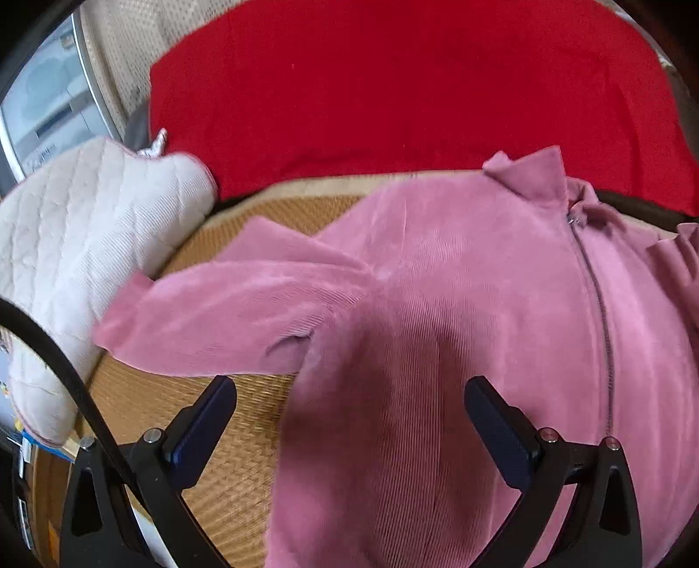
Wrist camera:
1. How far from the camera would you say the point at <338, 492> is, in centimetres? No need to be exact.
11
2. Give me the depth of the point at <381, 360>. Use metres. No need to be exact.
0.15
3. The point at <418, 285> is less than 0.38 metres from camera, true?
Yes
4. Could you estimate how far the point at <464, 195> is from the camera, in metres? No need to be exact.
0.22
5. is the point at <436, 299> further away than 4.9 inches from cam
Yes
